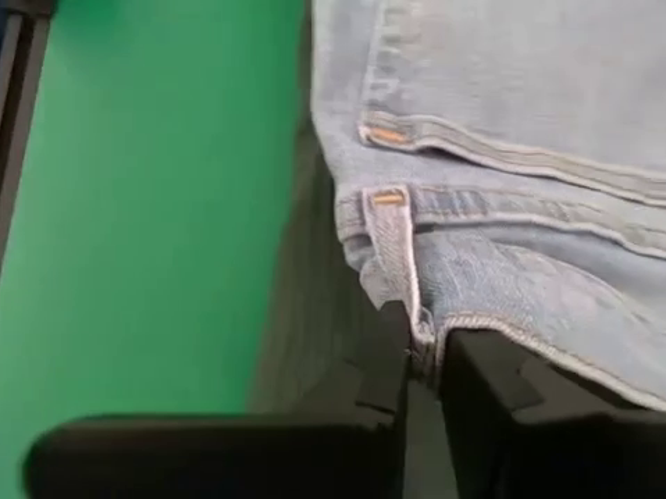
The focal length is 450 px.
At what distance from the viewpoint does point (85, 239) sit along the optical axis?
0.738ft

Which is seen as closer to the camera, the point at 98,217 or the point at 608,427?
the point at 608,427

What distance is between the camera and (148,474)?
0.04 meters

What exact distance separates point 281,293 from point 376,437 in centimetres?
17.6

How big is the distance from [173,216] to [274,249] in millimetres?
52

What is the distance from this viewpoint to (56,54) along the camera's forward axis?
0.786 ft

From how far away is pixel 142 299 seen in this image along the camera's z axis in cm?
22.1

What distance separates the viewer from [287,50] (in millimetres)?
240

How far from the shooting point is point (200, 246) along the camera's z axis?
22.4cm

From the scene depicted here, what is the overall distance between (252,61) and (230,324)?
0.14m

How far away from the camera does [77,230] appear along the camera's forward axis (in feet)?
0.74

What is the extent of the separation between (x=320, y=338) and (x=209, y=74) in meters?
0.15

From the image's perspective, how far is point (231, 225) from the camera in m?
0.23

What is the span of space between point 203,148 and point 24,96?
9.0cm

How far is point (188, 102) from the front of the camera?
235 mm

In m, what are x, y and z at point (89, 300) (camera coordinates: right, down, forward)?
(-0.112, 0.024, 0.221)

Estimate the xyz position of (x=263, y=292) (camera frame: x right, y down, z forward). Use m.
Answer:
(-0.032, 0.021, 0.220)

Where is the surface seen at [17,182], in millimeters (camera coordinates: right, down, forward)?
(-149, -32, 229)

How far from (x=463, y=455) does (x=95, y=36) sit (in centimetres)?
26.0

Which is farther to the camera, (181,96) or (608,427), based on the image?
(181,96)

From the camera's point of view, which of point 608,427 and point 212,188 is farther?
point 212,188
